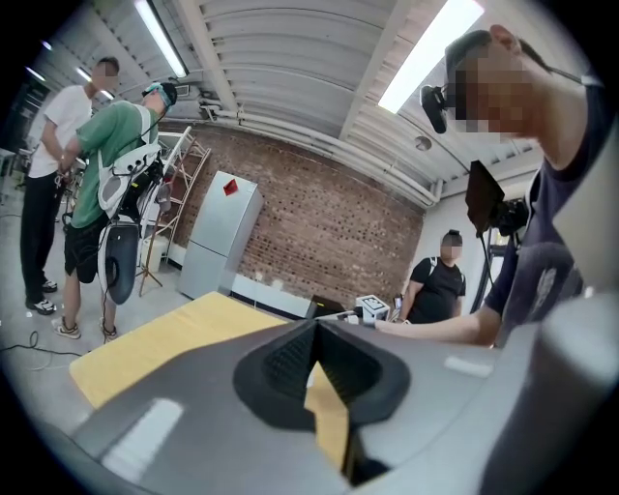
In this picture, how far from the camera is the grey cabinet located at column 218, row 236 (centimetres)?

Somewhere near 138.2 cm.

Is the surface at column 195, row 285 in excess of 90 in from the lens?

No.

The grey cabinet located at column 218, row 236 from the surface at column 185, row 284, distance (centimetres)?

Around 71.6 cm, point to point.

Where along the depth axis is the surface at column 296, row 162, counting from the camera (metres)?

Roughly 2.014 m from the viewpoint.

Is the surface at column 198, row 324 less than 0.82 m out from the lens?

Yes.

